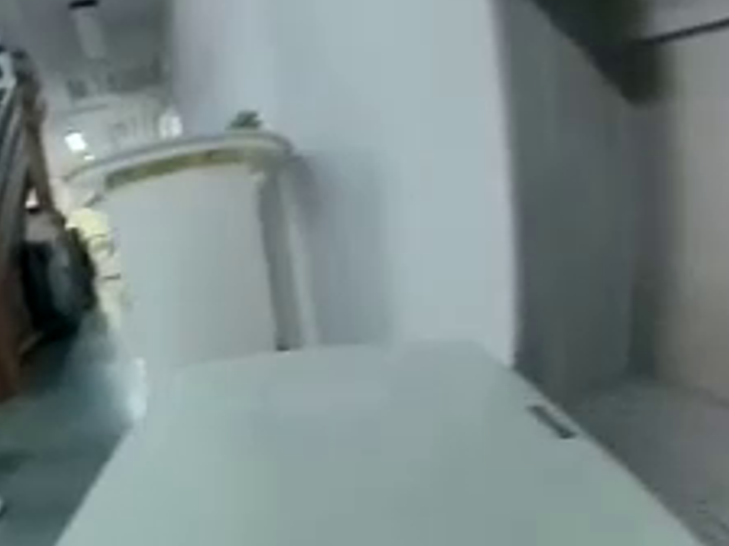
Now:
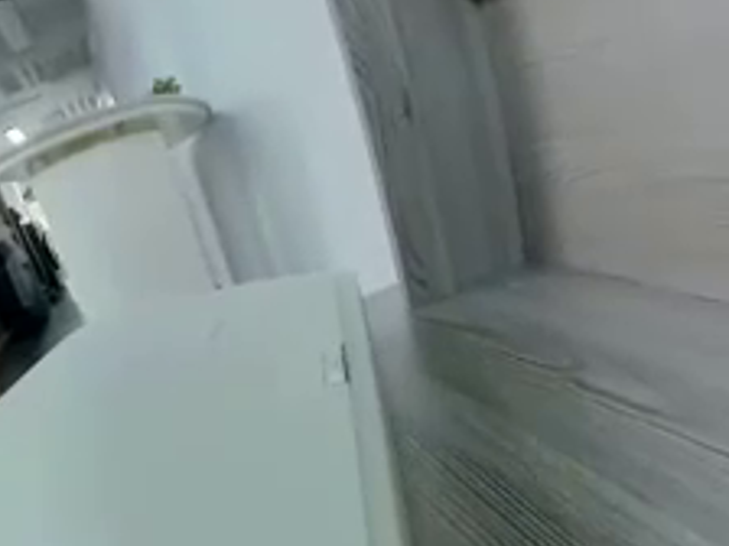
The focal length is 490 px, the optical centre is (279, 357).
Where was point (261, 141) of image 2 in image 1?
[338, 192]
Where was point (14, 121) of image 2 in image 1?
[76, 127]
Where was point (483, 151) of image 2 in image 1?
[612, 251]
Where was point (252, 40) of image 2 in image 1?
[352, 90]
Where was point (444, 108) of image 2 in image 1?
[585, 204]
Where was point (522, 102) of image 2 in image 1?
[657, 209]
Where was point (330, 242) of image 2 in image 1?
[400, 304]
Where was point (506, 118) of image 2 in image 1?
[637, 222]
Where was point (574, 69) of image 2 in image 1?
[719, 189]
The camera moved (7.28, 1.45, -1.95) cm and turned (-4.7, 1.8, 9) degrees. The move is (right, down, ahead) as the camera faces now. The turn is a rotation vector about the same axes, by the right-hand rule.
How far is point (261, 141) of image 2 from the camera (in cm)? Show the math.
Match in image 1: (338, 192)
Lens distortion: too large to triangulate
Depth ≈ 96.7 cm
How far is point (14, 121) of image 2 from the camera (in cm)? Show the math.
Match in image 1: (76, 127)
Lens distortion: too large to triangulate
Depth ≈ 367.0 cm
